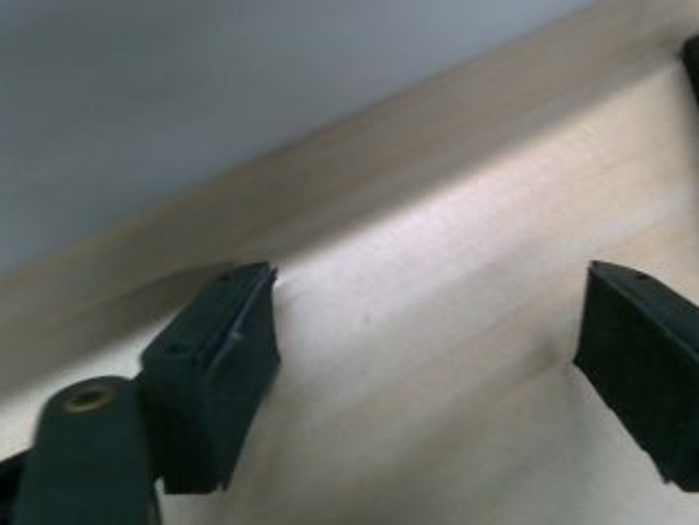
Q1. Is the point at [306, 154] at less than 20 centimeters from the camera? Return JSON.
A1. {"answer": true}

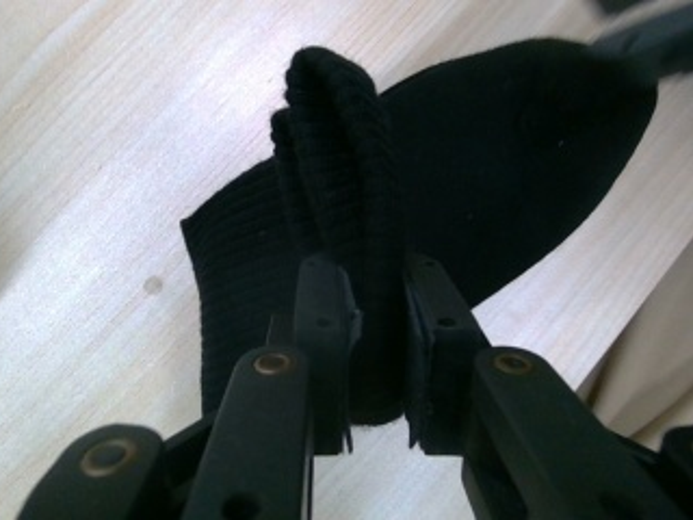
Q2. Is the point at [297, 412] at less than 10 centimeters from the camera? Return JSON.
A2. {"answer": true}

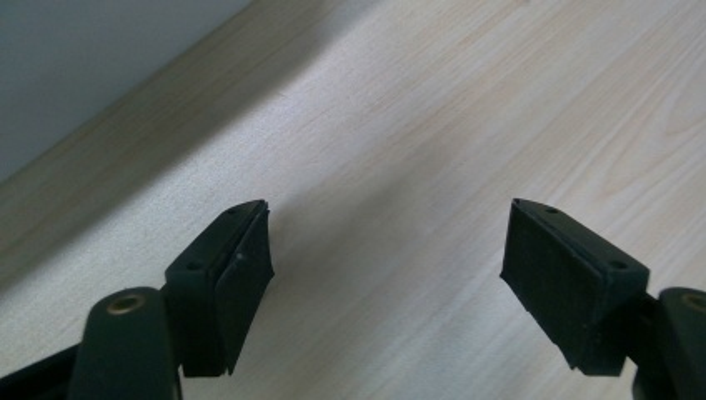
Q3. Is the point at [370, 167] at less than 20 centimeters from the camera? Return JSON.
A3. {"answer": true}

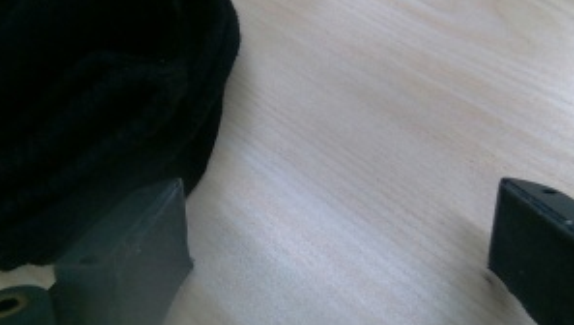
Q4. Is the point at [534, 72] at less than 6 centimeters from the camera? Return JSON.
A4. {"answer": false}

